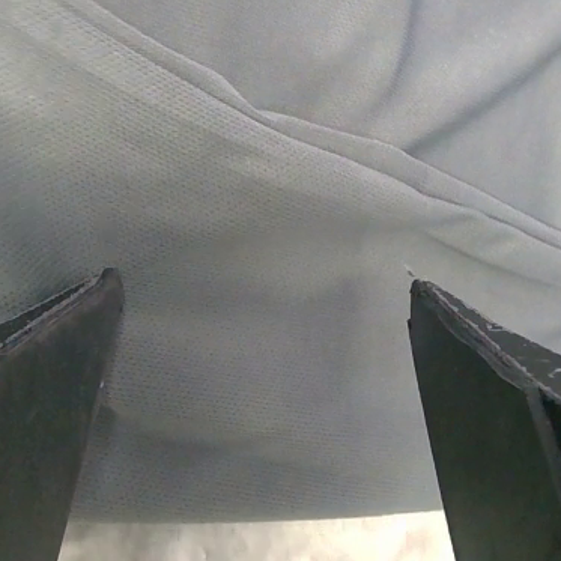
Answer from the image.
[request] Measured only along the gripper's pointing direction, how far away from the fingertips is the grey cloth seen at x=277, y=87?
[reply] Close to 5.6 centimetres.
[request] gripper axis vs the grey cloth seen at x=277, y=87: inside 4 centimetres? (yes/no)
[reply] yes
